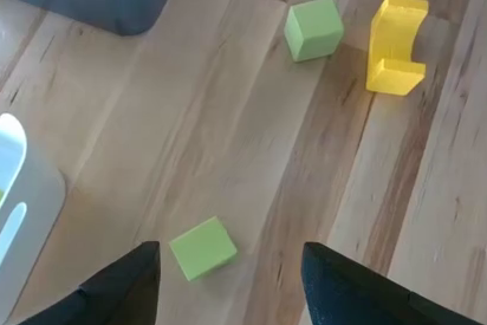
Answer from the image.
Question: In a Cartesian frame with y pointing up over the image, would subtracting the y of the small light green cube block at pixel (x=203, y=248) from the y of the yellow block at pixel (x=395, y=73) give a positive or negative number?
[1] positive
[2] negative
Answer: 1

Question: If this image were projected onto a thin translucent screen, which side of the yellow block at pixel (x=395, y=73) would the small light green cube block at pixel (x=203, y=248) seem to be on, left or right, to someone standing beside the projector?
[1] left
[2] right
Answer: 1

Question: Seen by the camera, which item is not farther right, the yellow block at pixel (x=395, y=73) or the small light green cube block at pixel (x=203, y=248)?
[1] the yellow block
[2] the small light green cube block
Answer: 2

